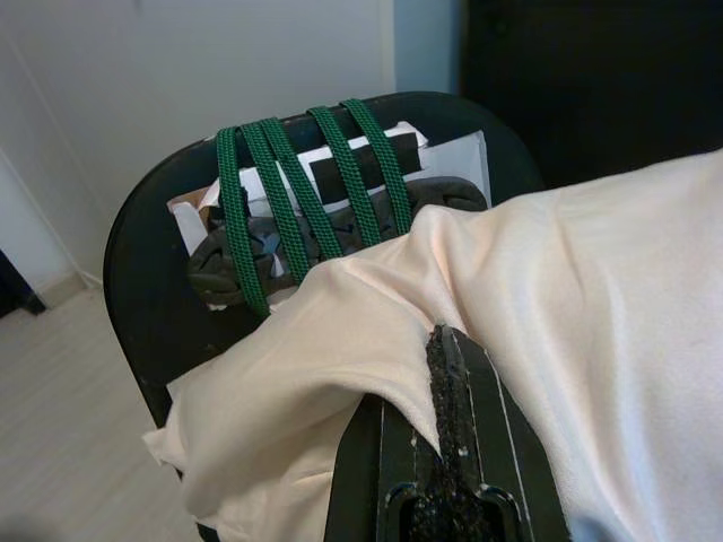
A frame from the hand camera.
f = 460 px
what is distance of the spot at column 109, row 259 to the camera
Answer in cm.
36.5 cm from the camera.
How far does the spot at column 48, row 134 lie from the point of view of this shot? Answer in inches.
Estimated at 34.7 in.
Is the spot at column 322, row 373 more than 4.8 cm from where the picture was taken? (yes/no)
yes
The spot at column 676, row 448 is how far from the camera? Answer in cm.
Depth: 7.9 cm.
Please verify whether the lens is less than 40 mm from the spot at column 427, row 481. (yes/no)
no
